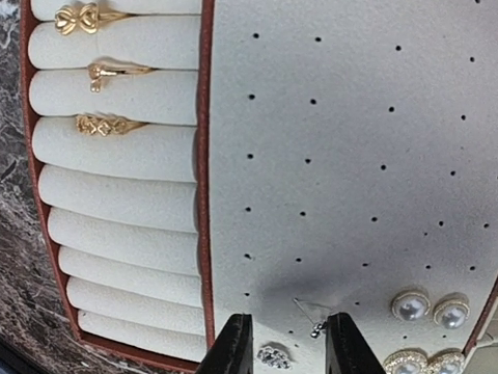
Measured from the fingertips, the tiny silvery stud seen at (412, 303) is 36 mm away.
